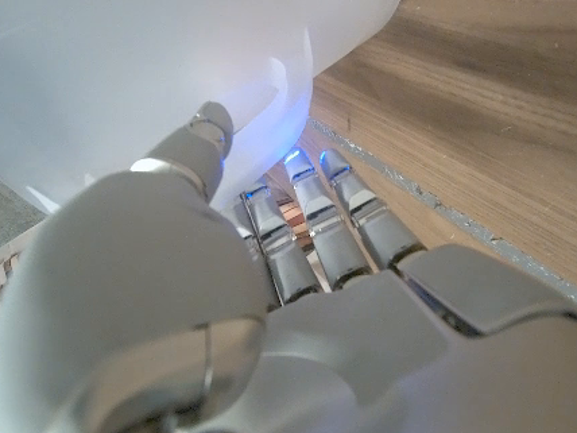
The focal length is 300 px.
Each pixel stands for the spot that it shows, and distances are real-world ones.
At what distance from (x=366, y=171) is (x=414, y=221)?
0.277 ft

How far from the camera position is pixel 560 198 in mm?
201

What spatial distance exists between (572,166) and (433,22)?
5.04 inches

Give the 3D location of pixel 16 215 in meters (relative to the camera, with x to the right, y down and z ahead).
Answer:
(-0.766, -0.002, 0.885)

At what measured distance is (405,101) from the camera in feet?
0.899

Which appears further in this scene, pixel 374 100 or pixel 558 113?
pixel 374 100

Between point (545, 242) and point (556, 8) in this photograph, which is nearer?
point (556, 8)

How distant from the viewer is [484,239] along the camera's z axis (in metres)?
0.276

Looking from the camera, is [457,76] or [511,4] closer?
[511,4]

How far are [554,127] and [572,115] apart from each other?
1.1 cm

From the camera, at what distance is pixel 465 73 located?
0.214 meters

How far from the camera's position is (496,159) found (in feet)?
0.742

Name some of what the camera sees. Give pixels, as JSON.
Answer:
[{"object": "pale pitcher wall", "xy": [119, 68]}]

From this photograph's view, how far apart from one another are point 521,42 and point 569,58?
0.027 m

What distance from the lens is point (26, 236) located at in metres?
0.904

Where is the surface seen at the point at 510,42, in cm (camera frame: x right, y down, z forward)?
(13.5, -9.7, 18.1)

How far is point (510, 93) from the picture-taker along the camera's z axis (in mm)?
195

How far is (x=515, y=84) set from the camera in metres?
0.189
